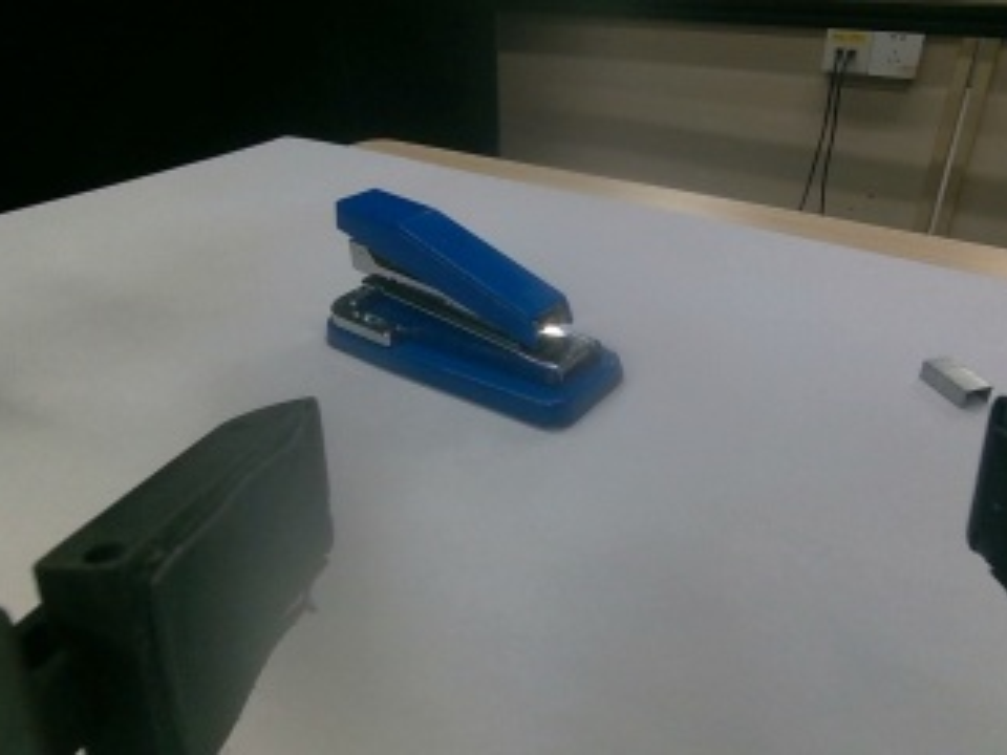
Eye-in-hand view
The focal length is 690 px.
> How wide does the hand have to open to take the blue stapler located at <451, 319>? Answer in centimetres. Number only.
6.0
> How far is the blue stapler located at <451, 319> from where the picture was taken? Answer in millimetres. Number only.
275
